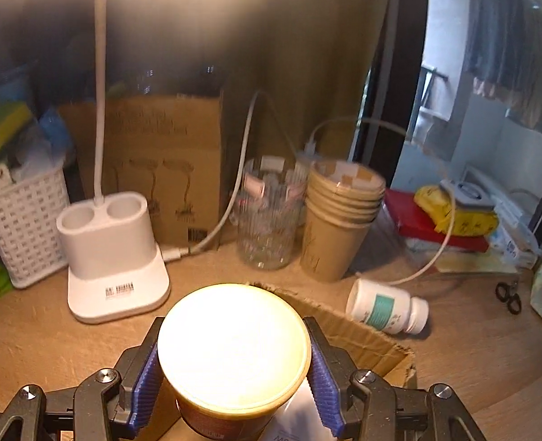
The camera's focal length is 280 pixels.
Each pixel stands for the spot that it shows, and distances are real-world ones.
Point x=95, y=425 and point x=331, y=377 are 70 millimeters apart.
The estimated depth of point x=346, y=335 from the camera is 171 millimeters.
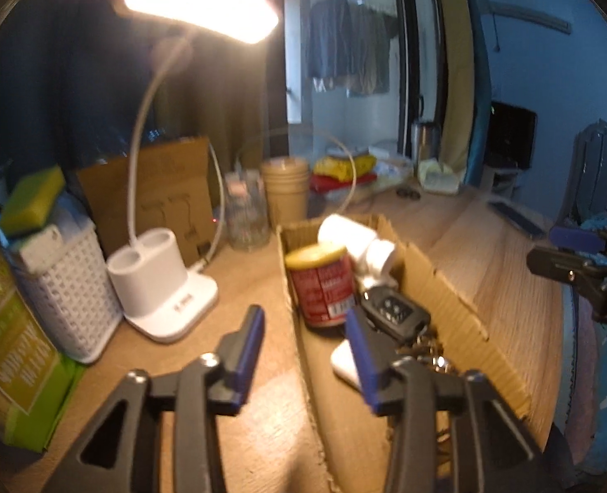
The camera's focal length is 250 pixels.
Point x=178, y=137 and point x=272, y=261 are 249 millimeters apart.
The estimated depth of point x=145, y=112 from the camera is 168 millimeters.
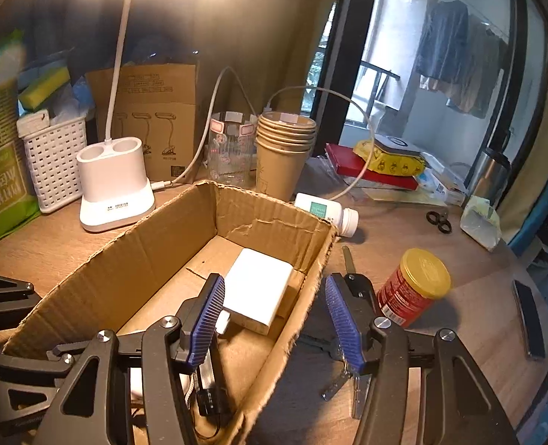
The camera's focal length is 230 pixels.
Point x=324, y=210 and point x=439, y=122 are 2493 millimeters apart.
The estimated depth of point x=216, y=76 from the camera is 279 millimeters.
